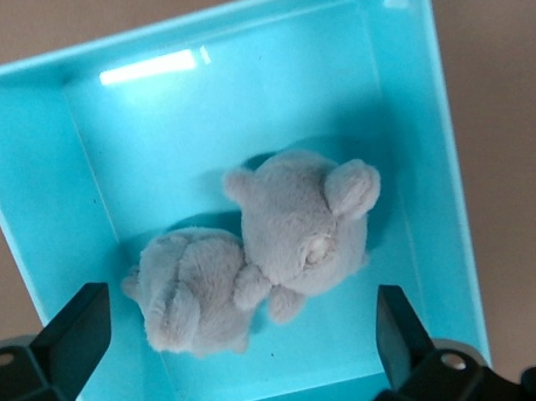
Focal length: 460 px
1. how far ahead along the gripper direction is the plush toy at (x=280, y=240)
Around 4.3 inches to go.
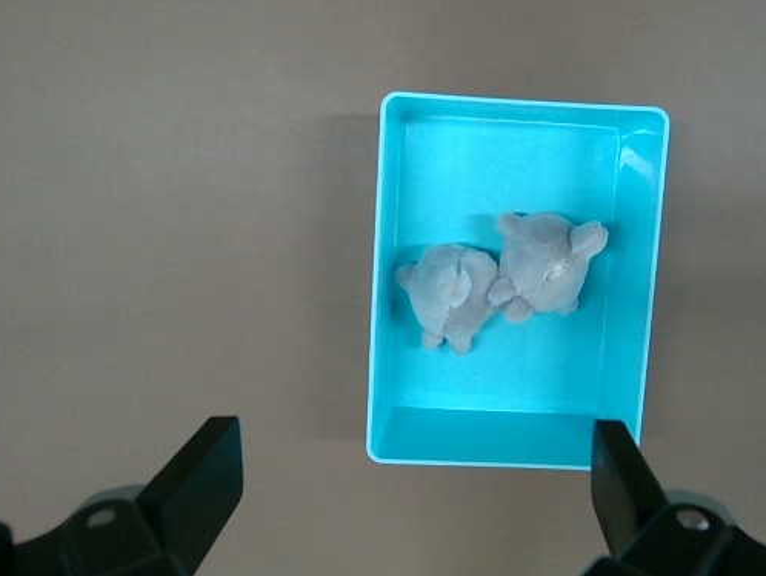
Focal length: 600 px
2. how far ahead along the gripper direction is the blue container at (x=628, y=285)
Around 15.9 inches to go.
